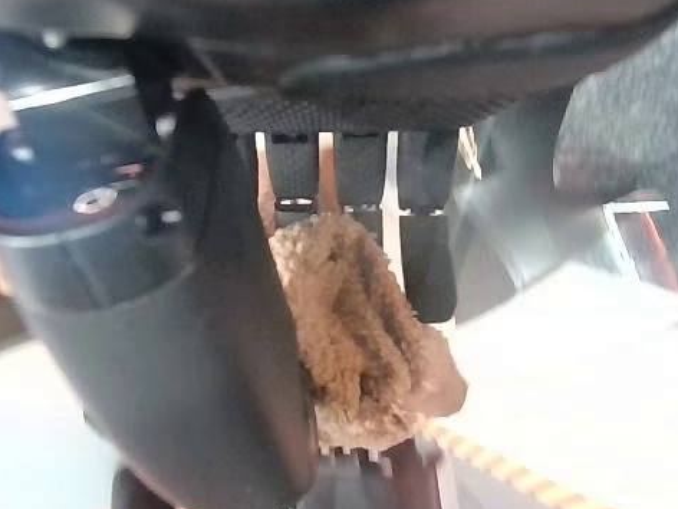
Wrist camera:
[request] So which is further, pixel (229, 296) or pixel (341, 413)?
[reply] Pixel (341, 413)
[request] Verify: pixel (627, 137) has smaller depth from the camera than pixel (444, 377). Return a boolean.
[reply] False
[request] In terms of depth, which comes first from the camera: pixel (358, 440) or pixel (282, 463)?
[reply] Pixel (282, 463)
[request] i need the depth for pixel (377, 363)
Give it in cm. No need to be exact.
[reply] 11 centimetres
[request] Length of the straight line joining pixel (229, 296) and pixel (341, 413)? Give it in cm. No need to be exact.
[reply] 6 centimetres
[request] need distance pixel (358, 440) to pixel (444, 377)
Give it in cm. No need to be exact.
[reply] 3 centimetres
